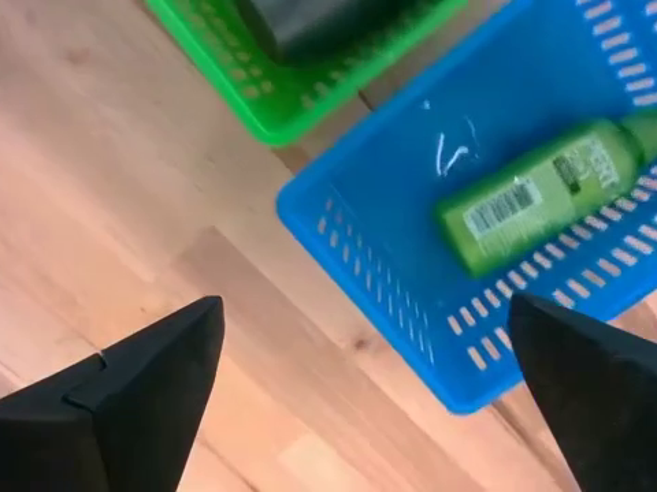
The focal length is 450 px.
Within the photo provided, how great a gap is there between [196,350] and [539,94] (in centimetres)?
17.6

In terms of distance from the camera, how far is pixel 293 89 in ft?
0.53

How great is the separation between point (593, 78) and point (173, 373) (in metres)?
0.20

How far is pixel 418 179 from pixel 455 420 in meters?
0.13

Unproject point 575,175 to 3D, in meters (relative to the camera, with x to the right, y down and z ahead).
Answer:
(0.097, -0.028, 0.172)

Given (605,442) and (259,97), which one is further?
(259,97)

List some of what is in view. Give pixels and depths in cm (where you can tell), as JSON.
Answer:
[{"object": "green tube", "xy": [556, 192], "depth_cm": 17.4}, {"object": "blue bin", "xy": [542, 286]}]

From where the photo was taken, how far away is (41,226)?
20.4cm

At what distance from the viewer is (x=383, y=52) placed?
0.13 metres

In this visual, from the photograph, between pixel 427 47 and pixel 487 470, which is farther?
pixel 487 470

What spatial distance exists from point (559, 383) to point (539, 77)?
0.15m

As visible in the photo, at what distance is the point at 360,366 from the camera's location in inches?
9.02

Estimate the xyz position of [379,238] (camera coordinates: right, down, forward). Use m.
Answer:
(0.024, -0.004, 0.206)

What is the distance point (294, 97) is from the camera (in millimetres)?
155

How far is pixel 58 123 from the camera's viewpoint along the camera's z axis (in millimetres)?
192

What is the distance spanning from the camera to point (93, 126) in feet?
0.63

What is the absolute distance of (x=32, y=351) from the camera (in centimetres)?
22.2

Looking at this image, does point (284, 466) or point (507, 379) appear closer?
point (507, 379)
